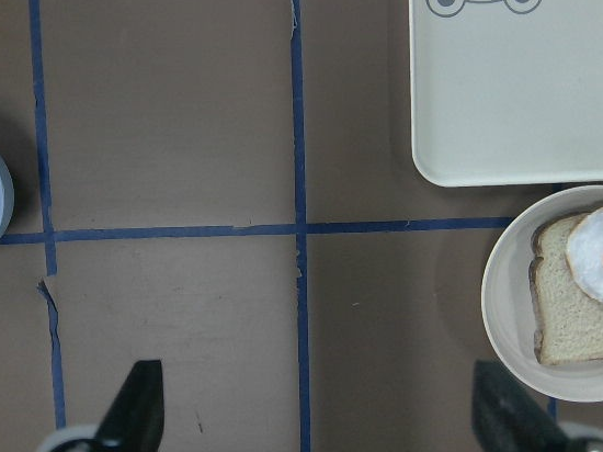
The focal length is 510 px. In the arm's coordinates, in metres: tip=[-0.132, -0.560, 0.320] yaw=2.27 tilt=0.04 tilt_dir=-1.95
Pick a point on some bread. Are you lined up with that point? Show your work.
Bread: pixel (580, 328)
Where the gripper would land: (294, 227)
Offset right in the image: about 0.261 m
Offset up in the image: about -0.093 m
Image right, in the arm's axes = (cos(yaw), sin(yaw)) = (cos(2.27), sin(2.27)) = (-0.644, 0.765)
Image up, in the arm's axes = (-sin(yaw), cos(yaw)) = (-0.765, -0.644)
Move = offset right * image right + offset up * image up = 0.261 * (-0.644, 0.765) + (-0.093) * (-0.765, -0.644) = (-0.097, 0.260) m
Target = tip + move = (-0.132, -0.560) + (-0.097, 0.260) = (-0.229, -0.300) m
Distance to move = sqrt((-0.097)^2 + 0.260^2) = 0.278 m
Lined up (within 0.02 m)? 0.278 >= 0.02, so no
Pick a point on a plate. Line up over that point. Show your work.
Plate: pixel (592, 381)
Where the gripper would land: (294, 227)
Offset right in the image: about 0.278 m
Offset up in the image: about -0.146 m
Image right, in the arm's axes = (cos(yaw), sin(yaw)) = (cos(2.27), sin(2.27)) = (-0.644, 0.765)
Image up, in the arm's axes = (-sin(yaw), cos(yaw)) = (-0.765, -0.644)
Move = offset right * image right + offset up * image up = 0.278 * (-0.644, 0.765) + (-0.146) * (-0.765, -0.644) = (-0.067, 0.307) m
Target = tip + move = (-0.132, -0.560) + (-0.067, 0.307) = (-0.199, -0.253) m
Distance to move = sqrt((-0.067)^2 + 0.307^2) = 0.314 m
Lined up to begin with (within 0.02 m)? 0.314 >= 0.02, so no
